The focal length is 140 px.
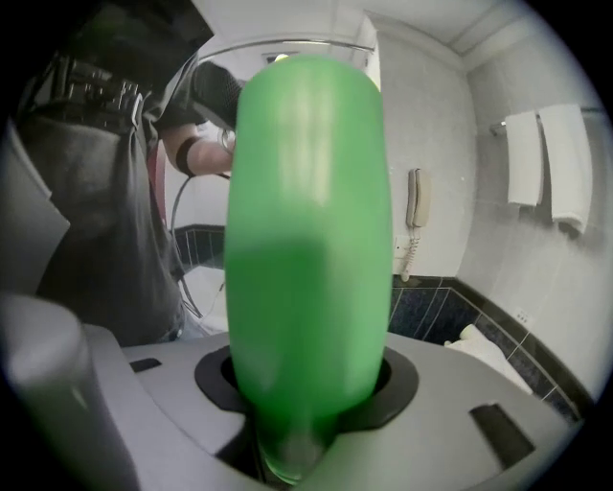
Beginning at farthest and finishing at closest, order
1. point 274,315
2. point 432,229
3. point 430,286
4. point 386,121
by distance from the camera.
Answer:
point 430,286 → point 432,229 → point 386,121 → point 274,315

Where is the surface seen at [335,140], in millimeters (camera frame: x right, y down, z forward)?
(10, -36, 42)

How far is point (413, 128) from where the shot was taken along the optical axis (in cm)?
39.1

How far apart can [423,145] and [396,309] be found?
0.738 meters

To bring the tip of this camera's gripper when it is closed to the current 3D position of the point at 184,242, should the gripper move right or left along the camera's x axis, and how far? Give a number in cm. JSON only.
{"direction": "left", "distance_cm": 130.9}

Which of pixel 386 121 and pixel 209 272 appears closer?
pixel 386 121

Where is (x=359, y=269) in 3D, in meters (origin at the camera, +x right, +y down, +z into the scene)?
(0.018, 0.007, 0.046)

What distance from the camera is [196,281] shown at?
126.1 cm

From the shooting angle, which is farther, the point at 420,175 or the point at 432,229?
the point at 432,229

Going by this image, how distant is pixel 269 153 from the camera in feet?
0.141

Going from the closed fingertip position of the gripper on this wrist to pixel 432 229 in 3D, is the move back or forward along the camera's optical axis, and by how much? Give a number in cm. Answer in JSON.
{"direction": "forward", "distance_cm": 39.2}

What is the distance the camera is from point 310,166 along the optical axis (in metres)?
0.042

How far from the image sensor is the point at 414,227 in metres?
0.480

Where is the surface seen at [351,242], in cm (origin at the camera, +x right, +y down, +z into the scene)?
(1.4, -0.2, 4.5)

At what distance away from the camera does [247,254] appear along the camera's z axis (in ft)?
0.154

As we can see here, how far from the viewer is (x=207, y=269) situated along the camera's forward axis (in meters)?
1.469

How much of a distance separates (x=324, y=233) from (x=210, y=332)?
1.099 metres

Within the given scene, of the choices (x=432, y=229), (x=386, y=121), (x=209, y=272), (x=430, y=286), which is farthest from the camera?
(x=209, y=272)

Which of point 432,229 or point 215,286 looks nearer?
point 432,229

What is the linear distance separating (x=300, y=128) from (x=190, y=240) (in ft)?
5.988

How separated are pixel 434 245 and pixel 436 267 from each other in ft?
0.367

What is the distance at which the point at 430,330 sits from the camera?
65.0 centimetres

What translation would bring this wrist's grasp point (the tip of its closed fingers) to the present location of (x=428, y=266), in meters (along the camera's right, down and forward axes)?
(0.564, 0.031, 0.438)

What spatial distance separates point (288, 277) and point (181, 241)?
179.6cm

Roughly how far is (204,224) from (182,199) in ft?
1.230

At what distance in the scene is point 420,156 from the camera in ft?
1.384

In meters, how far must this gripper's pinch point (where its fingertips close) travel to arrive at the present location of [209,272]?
1.732
